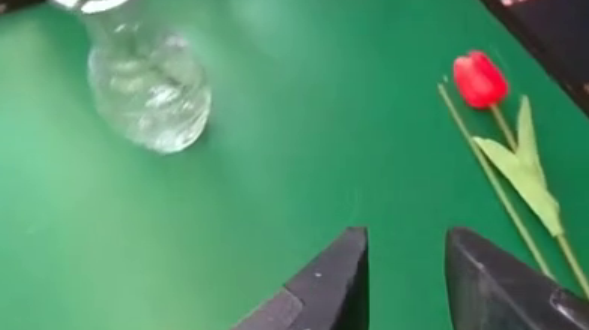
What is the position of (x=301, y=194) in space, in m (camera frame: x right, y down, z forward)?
(0.006, 0.021, 0.345)

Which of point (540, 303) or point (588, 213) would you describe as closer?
point (540, 303)

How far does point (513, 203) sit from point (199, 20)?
0.309 m

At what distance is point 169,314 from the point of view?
0.309 metres

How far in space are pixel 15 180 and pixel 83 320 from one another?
0.123 m

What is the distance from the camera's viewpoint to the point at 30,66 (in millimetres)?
431

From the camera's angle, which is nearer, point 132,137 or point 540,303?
point 540,303

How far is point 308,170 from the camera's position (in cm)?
35.5

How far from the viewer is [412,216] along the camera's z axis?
0.327 m

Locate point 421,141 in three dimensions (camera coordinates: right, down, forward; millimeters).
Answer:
(96, -18, 359)

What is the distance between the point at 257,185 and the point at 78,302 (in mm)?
131

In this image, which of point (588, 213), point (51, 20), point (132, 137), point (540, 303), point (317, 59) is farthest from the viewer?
point (51, 20)

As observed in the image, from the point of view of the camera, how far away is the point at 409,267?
0.308 m

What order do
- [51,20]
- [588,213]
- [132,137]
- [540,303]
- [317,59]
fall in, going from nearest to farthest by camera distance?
[540,303], [588,213], [132,137], [317,59], [51,20]

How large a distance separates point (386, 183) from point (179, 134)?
0.499 ft

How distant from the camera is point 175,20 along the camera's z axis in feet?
1.478

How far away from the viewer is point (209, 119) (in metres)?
0.387

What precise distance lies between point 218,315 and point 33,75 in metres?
0.261

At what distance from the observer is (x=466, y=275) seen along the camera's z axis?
8.3cm

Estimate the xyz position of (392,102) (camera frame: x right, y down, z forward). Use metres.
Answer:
(0.079, -0.050, 0.381)

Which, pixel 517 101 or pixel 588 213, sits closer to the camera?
pixel 588 213

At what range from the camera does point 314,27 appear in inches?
17.05

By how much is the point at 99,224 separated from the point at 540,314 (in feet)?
1.080
